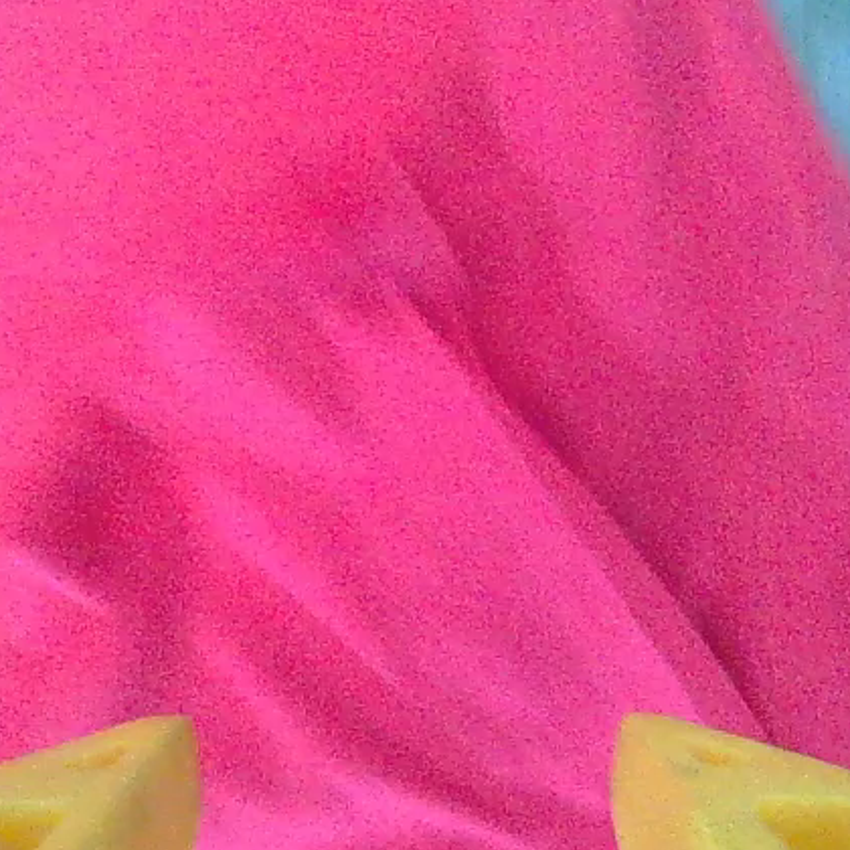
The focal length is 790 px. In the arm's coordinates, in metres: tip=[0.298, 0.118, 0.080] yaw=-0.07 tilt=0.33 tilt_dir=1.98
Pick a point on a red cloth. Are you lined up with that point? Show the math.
Red cloth: at (365, 375)
Going straight down, the gripper lands at: (458, 576)
Gap right in the picture ≈ -0.019 m
Gap up in the picture ≈ 0.041 m
Picture right, in the arm's axes = (cos(yaw), sin(yaw)) = (cos(-0.07), sin(-0.07)) = (0.998, -0.070)
Picture up, in the arm's axes = (-sin(yaw), cos(yaw)) = (0.070, 0.998)
Move = gap right × picture right + gap up × picture up = -0.019 × (0.998, -0.070) + 0.041 × (0.070, 0.998) = (-0.016, 0.042) m
Target = tip + move = (0.298, 0.118) + (-0.016, 0.042) = (0.282, 0.160) m
Length of the move = √((-0.016)² + 0.042²) = 0.045 m
Lined up (within 0.02 m)? 0.045 ≥ 0.02, so no
